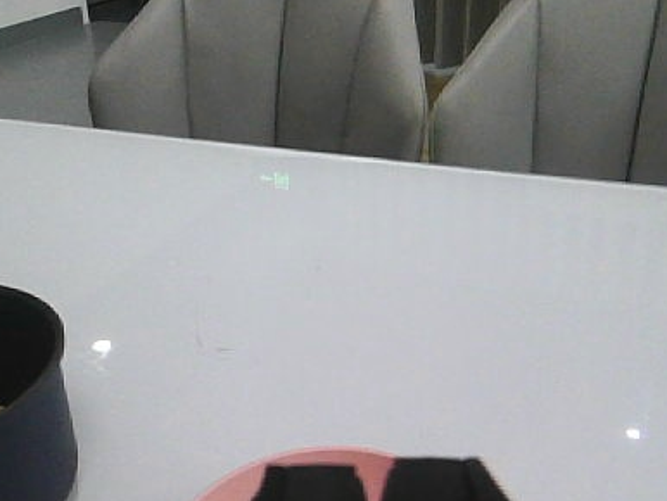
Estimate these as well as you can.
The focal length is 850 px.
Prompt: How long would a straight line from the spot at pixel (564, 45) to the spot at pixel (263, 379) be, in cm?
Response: 73.2 centimetres

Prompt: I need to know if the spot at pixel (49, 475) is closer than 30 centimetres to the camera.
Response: No

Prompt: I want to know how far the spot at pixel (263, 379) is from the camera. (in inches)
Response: 21.7 inches

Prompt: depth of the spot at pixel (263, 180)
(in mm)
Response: 874 millimetres

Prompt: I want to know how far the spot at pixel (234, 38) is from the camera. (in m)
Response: 1.245 metres

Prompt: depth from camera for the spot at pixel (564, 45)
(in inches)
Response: 43.3 inches

